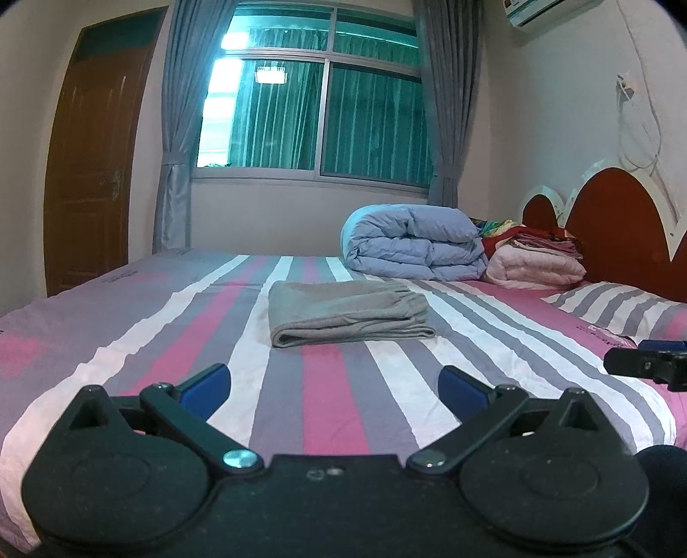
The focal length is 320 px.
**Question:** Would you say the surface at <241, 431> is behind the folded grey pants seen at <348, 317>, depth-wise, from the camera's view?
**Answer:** nope

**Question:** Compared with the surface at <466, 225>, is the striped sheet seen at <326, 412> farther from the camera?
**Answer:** nope

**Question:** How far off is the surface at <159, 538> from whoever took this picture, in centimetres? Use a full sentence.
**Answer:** Relative to the camera, the surface at <159, 538> sits at a depth of 3cm.

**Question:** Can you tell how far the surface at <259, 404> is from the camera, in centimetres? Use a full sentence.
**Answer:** The estimated depth of the surface at <259, 404> from the camera is 30cm.

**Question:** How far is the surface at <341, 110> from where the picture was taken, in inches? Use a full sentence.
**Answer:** The camera is separated from the surface at <341, 110> by 74in.

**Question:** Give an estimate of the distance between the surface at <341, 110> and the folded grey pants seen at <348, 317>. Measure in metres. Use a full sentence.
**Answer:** The surface at <341, 110> and the folded grey pants seen at <348, 317> sit about 1.84m from each other.

